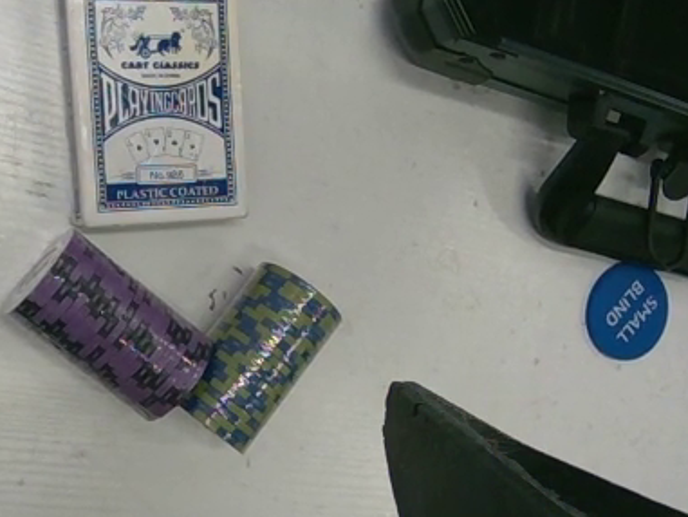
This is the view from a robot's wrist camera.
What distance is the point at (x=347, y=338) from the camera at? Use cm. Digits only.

35.1

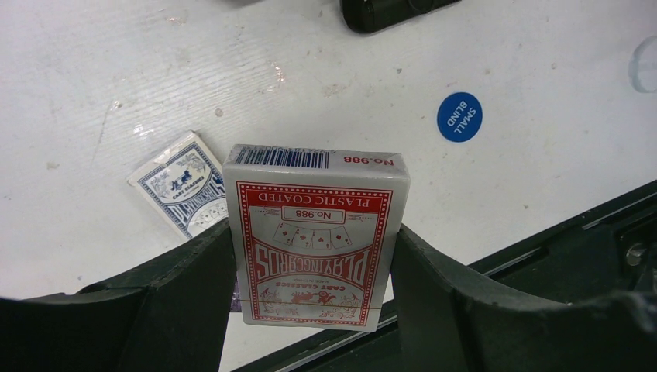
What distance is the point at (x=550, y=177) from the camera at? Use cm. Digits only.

37.2

